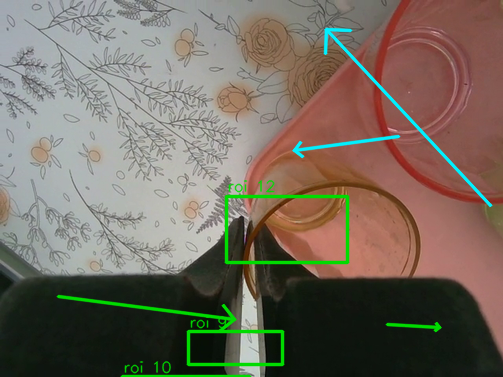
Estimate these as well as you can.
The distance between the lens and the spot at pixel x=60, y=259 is 0.246 meters.
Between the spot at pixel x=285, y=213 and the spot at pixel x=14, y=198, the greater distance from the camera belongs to the spot at pixel x=14, y=198.
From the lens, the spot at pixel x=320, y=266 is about 0.211 meters away.
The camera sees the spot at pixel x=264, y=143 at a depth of 0.202 meters.
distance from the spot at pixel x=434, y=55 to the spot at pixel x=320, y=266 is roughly 0.146 meters
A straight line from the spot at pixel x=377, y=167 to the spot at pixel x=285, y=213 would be 0.066 meters long.
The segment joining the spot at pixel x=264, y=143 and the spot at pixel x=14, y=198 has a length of 0.198 meters.
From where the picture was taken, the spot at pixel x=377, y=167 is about 0.195 meters away.
